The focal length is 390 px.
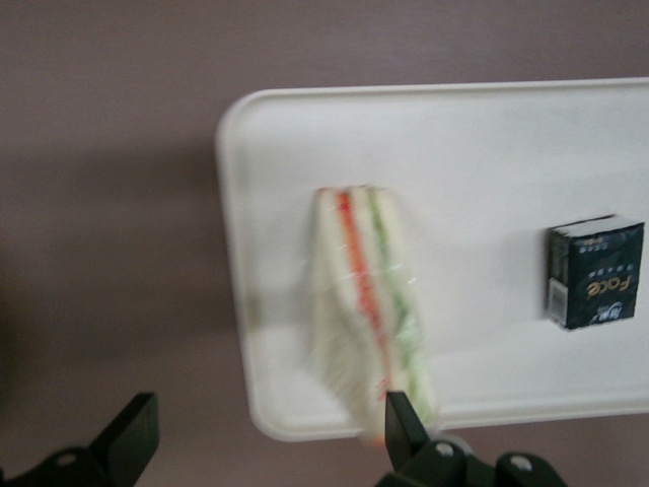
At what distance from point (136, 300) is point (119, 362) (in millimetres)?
57

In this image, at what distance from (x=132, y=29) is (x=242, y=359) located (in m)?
0.235

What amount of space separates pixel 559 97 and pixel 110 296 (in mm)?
340

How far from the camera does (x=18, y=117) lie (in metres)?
0.243

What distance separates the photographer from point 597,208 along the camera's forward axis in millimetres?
283

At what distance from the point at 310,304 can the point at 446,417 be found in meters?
0.158

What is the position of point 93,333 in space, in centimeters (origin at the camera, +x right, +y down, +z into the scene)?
(-17.6, 6.4, 29.5)

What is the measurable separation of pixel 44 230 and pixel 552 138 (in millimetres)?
351

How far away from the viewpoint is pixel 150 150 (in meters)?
0.254

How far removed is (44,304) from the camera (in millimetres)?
285

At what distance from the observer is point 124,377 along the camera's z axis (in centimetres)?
30.8

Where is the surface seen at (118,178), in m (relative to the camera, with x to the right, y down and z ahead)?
(-0.138, -0.047, 0.258)

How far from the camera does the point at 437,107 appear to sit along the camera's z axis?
25.4 centimetres

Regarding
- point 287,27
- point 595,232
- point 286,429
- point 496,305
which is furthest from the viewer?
point 286,429

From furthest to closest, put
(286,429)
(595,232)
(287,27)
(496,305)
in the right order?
(286,429) > (496,305) > (595,232) > (287,27)

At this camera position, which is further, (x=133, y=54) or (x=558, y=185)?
(x=558, y=185)

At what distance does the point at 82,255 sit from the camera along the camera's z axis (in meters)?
0.274

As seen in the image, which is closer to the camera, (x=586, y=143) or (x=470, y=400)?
(x=586, y=143)

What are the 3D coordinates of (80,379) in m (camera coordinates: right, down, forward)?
(-0.194, 0.103, 0.307)

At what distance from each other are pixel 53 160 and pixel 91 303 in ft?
0.339

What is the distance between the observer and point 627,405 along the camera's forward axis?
1.128 ft

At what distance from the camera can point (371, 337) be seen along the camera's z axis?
0.237m

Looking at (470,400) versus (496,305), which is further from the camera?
(470,400)
